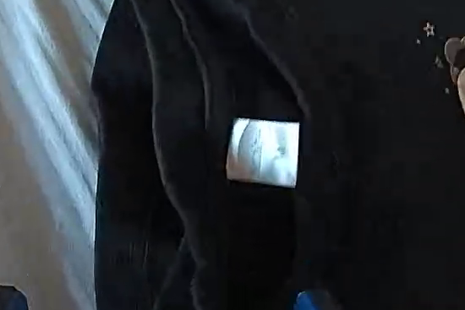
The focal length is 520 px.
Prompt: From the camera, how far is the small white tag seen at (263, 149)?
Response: 7.0 inches from the camera.

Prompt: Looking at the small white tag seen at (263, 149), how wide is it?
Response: My estimate is 1.0 inches.

